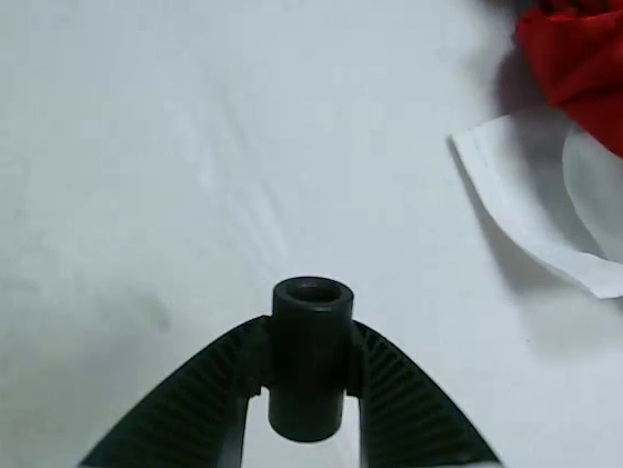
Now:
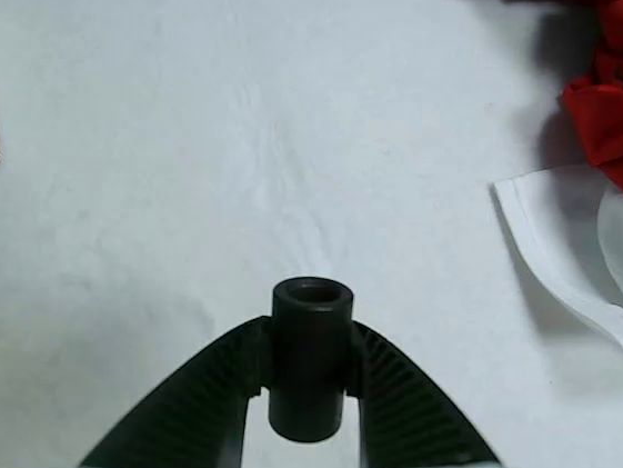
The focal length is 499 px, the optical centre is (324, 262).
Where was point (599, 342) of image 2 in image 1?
[573, 293]
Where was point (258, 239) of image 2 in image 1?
[204, 221]
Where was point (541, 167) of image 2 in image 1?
[500, 113]
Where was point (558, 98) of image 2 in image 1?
[511, 36]
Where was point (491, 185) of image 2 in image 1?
[449, 138]
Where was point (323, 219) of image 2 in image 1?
[272, 193]
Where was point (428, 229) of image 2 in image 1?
[385, 192]
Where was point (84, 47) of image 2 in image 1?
out of view
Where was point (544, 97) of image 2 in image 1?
[497, 36]
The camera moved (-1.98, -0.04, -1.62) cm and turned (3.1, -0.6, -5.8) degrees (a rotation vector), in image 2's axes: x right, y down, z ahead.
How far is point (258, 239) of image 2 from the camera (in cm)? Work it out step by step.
Same point in image 1: (204, 221)
Lens distortion: small
With the camera's turn undone = (204, 221) rotated by (-3.1, 0.6, 5.8) degrees = (213, 237)
Shift in x = 213 − 258 = -45 px
Pixels from centre = 213 − 324 = -111 px
Depth = (focal length × move right − pixels from centre × move ahead) ÷ shift = (499 × (-1.98) − (-111) × (-1.62)) ÷ (-45) = (-988.02 − 179.82) ÷ (-45) = -1167.84 ÷ (-45) = 26.0 cm
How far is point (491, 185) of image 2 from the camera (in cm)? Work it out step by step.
Same point in image 1: (449, 138)
Lens distortion: small
With the camera's turn undone = (449, 138) rotated by (-3.1, 0.6, 5.8) degrees = (464, 179)
Shift in x = 464 − 491 = -27 px
Pixels from centre = 464 − 324 = 140 px
Depth = (focal length × move right − pixels from centre × move ahead) ÷ shift = (499 × (-1.98) − 140 × (-1.62)) ÷ (-27) = (-988.02 − (-226.8)) ÷ (-27) = -761.22 ÷ (-27) = 28.2 cm
